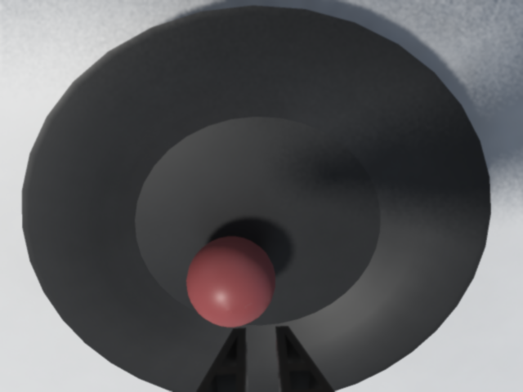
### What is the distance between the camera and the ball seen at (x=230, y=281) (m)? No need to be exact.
0.19 m

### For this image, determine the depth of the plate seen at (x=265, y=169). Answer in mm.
206 mm

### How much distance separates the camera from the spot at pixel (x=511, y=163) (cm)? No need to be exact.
21 cm

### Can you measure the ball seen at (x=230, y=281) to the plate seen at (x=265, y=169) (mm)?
55 mm

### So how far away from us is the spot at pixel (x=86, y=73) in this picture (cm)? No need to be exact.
17 cm

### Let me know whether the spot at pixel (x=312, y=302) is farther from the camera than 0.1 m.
yes

